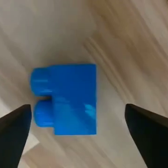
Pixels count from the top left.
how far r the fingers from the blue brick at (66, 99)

About 0.025 m

